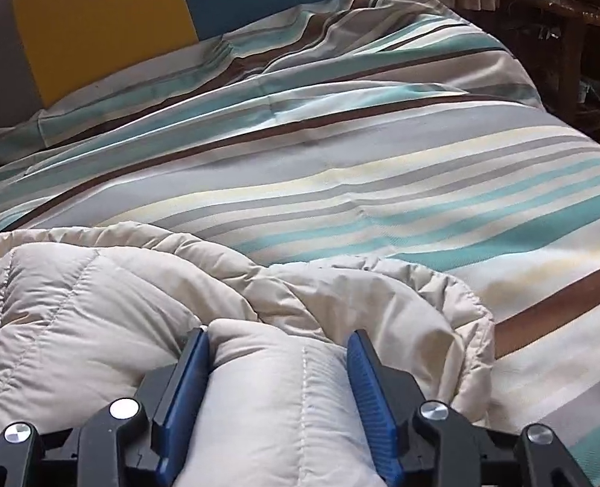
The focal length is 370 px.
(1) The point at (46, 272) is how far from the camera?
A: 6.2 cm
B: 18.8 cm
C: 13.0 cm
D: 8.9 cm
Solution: C
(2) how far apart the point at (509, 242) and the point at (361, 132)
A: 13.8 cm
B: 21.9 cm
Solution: A
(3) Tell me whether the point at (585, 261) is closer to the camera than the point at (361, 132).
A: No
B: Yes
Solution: B
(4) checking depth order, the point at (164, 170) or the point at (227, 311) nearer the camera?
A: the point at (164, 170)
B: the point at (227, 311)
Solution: B
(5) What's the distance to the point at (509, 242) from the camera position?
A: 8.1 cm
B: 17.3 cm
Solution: B
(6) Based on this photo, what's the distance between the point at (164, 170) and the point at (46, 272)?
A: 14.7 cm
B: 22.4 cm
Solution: A
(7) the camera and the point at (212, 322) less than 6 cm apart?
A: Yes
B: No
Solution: B
